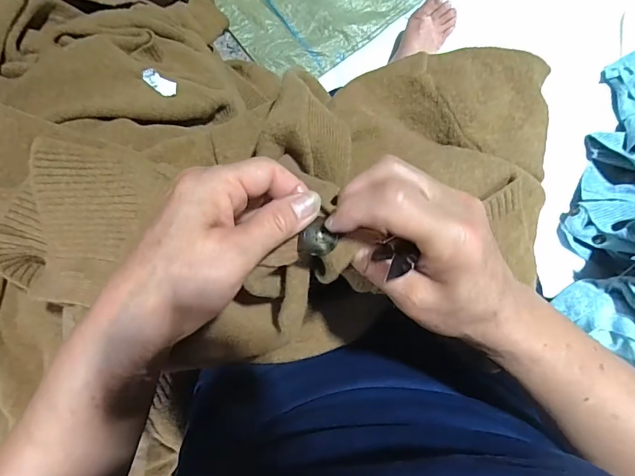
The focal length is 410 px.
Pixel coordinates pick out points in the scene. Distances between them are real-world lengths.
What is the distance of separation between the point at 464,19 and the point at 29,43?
2.816ft

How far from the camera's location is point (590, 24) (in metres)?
0.84

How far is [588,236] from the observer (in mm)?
802

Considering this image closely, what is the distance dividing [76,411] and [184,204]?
11.4cm

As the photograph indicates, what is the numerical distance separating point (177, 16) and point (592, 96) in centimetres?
82.4

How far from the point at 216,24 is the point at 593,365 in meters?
0.73

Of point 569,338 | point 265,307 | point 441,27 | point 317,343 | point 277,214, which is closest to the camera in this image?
point 277,214

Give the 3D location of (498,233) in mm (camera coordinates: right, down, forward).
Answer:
(153, -4, 344)

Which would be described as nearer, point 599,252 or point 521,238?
point 521,238

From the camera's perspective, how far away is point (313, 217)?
0.23 meters

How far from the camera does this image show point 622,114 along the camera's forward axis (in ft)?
2.69

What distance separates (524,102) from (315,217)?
0.28 meters

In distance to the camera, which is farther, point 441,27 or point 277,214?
point 441,27

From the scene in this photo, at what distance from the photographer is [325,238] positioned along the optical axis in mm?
234

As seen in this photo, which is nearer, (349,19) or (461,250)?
(461,250)

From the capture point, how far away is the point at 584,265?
0.85 meters

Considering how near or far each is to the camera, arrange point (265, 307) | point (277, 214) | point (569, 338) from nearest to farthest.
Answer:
point (277, 214), point (569, 338), point (265, 307)

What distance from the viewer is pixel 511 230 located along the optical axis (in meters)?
0.35

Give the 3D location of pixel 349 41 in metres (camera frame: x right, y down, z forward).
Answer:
(0.067, -0.407, 0.846)

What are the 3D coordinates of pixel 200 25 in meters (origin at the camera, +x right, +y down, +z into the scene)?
(-0.191, -0.349, 0.669)

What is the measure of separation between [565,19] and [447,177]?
808 mm

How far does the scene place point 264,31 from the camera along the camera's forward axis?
33.36 inches

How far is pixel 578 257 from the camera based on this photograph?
0.82 m
